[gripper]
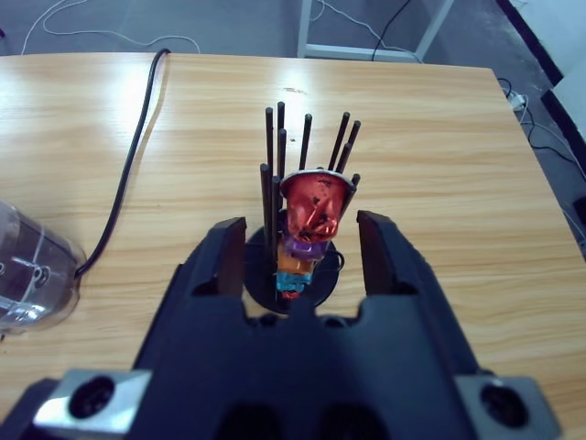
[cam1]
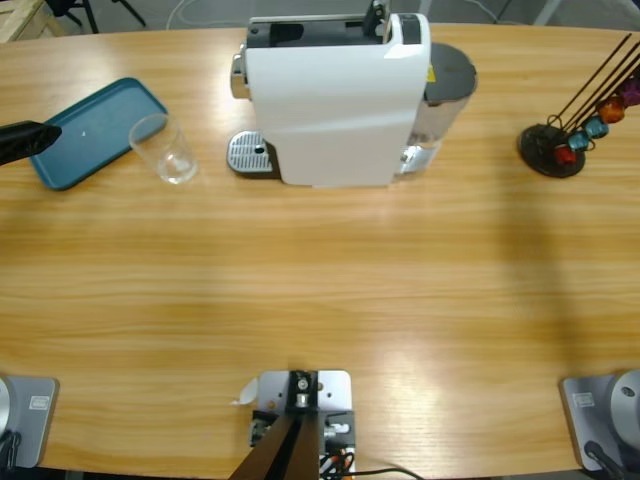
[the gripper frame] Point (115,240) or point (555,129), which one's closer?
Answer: point (115,240)
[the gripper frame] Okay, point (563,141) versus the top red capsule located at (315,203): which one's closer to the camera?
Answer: the top red capsule located at (315,203)
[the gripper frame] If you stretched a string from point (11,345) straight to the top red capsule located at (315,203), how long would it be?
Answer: 0.337 m
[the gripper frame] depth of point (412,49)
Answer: 1.719 m
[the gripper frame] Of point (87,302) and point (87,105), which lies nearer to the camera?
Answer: point (87,302)
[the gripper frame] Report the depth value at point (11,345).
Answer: 0.249 m
